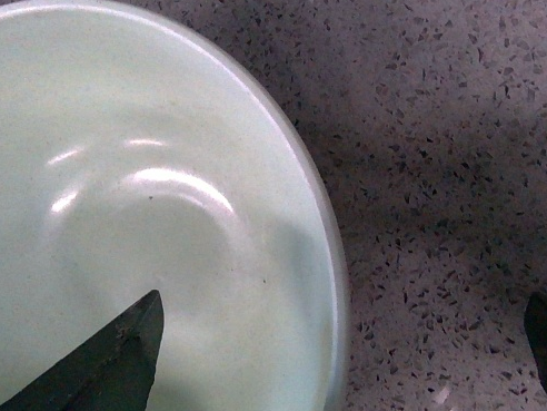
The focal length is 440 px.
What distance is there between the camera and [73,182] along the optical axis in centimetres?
14.7

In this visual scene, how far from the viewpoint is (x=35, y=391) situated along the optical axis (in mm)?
70

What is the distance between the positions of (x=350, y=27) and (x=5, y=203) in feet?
0.39

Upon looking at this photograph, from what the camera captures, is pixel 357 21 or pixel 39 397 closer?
pixel 39 397

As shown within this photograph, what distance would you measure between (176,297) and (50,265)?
0.04 metres

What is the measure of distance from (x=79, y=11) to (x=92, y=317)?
102mm

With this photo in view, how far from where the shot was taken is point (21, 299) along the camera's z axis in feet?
0.48

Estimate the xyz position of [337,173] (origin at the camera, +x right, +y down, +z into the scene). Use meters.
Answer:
(0.020, -0.010, 0.135)

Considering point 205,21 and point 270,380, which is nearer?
point 270,380

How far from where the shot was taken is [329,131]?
136 millimetres

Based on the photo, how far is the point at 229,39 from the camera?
147mm

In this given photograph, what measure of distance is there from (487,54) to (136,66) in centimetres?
9.7

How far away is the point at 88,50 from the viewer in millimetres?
104

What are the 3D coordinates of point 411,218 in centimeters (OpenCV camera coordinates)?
(4.1, 0.4, 12.9)

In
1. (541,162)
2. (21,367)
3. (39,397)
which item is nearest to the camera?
(39,397)

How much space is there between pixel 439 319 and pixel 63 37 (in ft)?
0.40

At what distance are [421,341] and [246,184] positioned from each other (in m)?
0.07

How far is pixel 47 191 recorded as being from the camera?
145mm

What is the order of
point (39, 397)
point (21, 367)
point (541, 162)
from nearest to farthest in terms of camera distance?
point (39, 397), point (541, 162), point (21, 367)

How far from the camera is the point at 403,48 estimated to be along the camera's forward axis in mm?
131

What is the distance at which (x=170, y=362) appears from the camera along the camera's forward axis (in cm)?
14.6

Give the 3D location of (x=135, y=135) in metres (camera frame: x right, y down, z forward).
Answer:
(-0.042, -0.021, 0.137)
